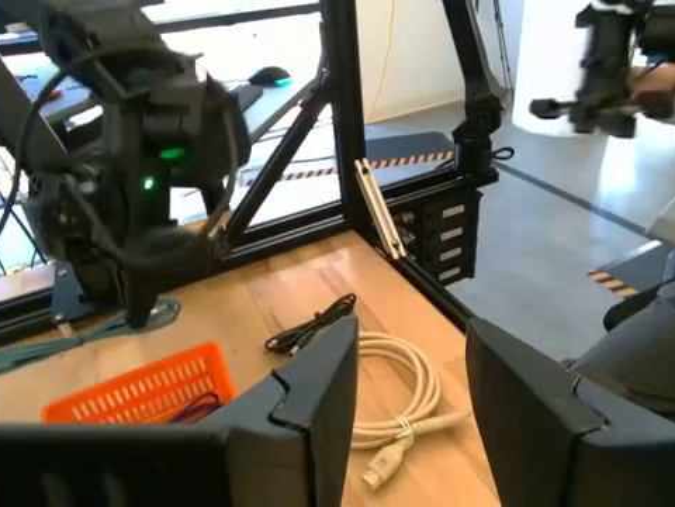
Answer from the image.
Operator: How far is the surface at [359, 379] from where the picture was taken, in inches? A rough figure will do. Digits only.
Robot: 18
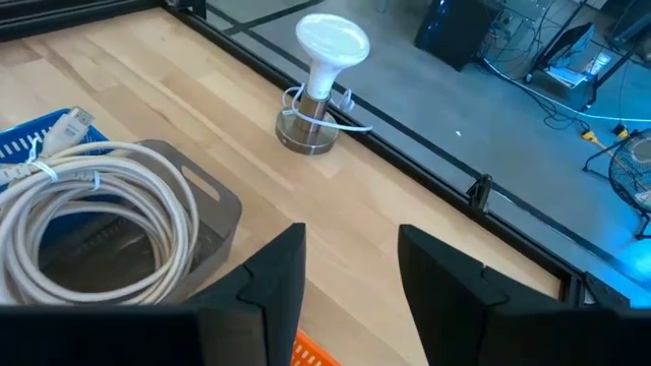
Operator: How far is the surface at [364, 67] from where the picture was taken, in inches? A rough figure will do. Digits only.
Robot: 93
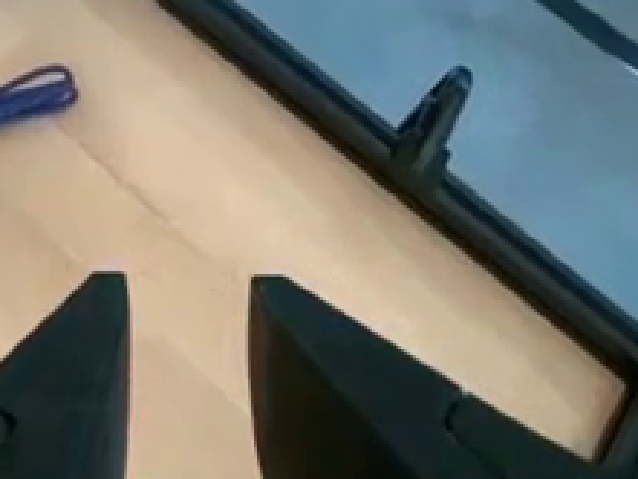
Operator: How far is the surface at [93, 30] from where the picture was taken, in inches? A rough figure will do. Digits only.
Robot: 19
